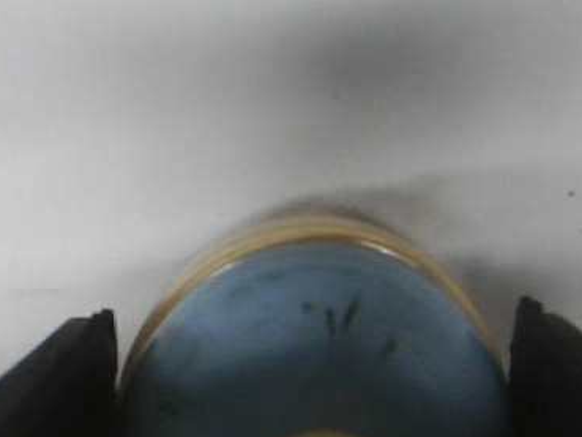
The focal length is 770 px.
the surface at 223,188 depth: 15.8 cm
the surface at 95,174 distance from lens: 15.8 cm
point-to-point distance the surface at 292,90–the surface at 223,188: 2.4 cm
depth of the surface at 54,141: 15.8 cm
